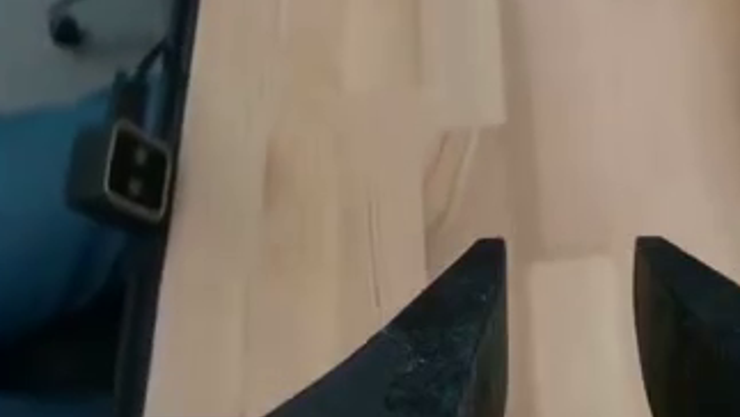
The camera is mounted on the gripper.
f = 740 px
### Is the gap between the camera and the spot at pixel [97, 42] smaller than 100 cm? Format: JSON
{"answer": false}

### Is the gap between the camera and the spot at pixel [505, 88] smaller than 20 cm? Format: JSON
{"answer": false}

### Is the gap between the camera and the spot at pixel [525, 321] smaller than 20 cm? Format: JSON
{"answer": false}

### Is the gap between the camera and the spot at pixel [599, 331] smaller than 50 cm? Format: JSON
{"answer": true}

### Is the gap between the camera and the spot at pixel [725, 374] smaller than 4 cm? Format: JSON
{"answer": false}

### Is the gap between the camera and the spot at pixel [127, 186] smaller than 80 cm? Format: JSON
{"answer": true}

